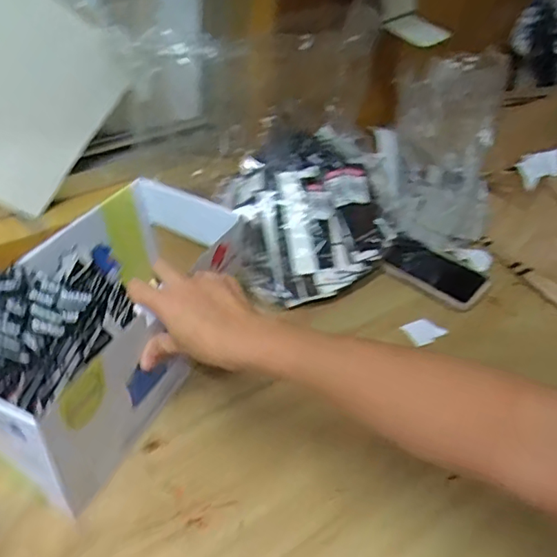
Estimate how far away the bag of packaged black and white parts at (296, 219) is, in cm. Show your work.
Endpoints: (268, 138), (340, 292)
Actual size: about 20.5 cm
Size in the image = sqrt((340 - 268)^2 + (292 - 138)^2) = 170 px
Focal length: about 550 px
Depth = focal length * actual size / size in the image = 550 * 20.5 / 170 = 66.3 cm
